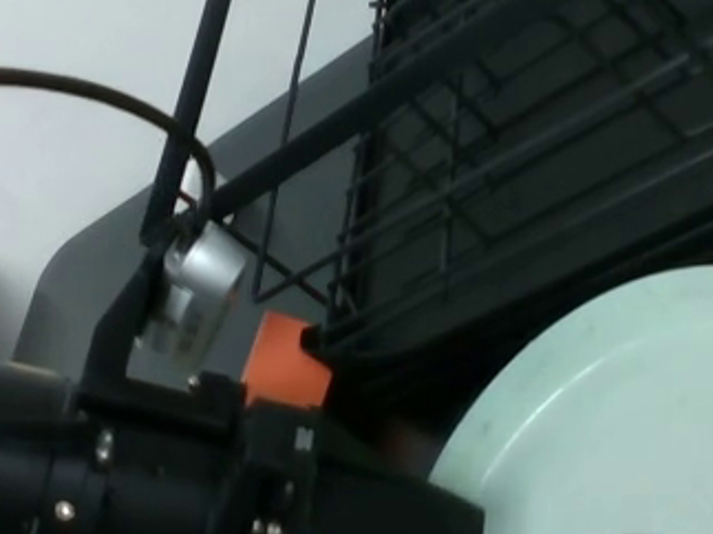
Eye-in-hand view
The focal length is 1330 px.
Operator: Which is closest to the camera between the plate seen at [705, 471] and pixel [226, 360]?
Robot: plate seen at [705, 471]
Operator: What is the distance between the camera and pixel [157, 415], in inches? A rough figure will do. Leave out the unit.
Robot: 17
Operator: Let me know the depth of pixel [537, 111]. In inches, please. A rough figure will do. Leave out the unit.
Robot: 23
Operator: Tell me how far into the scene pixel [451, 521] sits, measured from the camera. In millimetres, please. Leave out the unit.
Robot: 459
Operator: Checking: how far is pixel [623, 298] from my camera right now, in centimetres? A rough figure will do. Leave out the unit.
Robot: 47
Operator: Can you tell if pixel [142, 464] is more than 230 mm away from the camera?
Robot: yep
